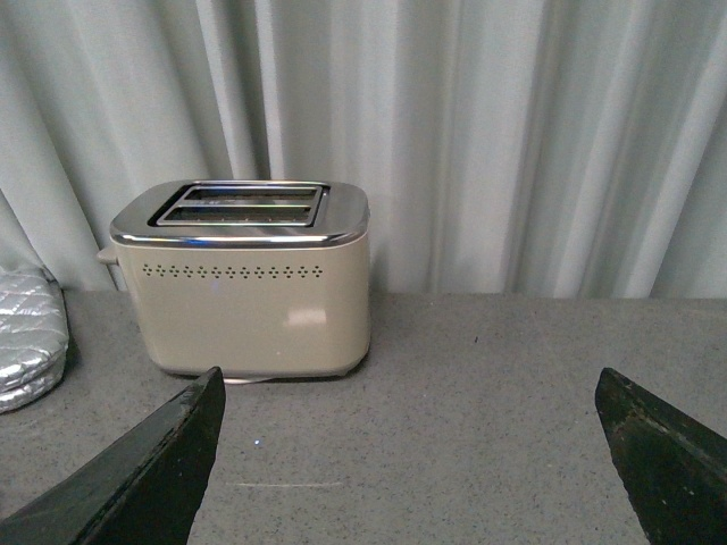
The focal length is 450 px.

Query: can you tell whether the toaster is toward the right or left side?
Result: left
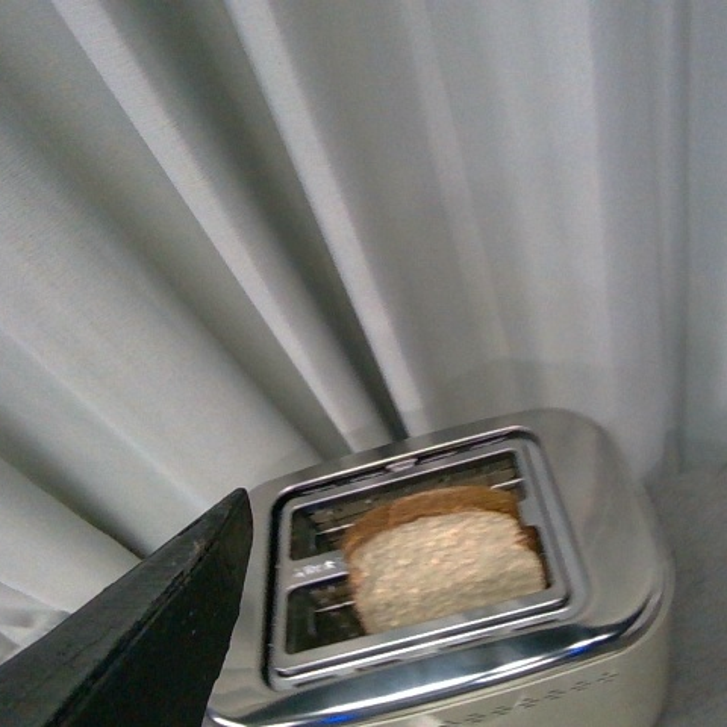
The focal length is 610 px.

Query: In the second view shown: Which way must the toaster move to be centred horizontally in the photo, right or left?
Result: left
